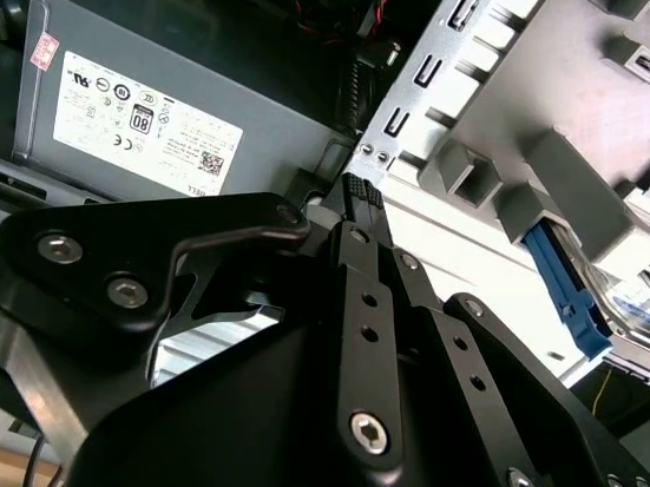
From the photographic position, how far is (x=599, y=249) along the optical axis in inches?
9.63

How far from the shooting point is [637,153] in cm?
35.3

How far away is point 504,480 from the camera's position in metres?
0.065

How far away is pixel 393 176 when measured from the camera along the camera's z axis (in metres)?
0.385

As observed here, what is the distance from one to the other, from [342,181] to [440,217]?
259 millimetres

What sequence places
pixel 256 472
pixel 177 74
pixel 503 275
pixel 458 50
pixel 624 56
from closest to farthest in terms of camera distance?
1. pixel 256 472
2. pixel 458 50
3. pixel 177 74
4. pixel 624 56
5. pixel 503 275

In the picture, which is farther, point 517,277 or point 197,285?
point 517,277

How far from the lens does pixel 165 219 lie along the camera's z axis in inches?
3.61

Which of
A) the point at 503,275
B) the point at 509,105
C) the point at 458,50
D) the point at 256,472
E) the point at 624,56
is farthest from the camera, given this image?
the point at 503,275

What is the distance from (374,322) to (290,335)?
0.053ft

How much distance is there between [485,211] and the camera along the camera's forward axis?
393 millimetres

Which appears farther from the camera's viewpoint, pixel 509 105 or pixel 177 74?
pixel 509 105

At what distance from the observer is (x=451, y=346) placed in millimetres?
93

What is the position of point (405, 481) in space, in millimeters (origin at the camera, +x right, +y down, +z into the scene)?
(12, 35, 68)

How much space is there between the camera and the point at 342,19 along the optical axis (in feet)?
0.974

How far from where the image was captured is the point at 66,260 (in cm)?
7.2

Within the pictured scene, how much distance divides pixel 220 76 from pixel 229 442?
0.527 ft

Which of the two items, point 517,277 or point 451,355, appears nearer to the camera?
point 451,355

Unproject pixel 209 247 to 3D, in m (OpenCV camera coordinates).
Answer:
(-0.023, 0.001, 0.094)

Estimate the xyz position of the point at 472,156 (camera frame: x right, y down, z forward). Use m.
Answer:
(0.112, -0.066, 0.352)

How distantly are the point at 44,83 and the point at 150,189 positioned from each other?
0.061 meters

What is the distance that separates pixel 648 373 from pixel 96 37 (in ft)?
1.111

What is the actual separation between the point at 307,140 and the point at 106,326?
0.148 meters
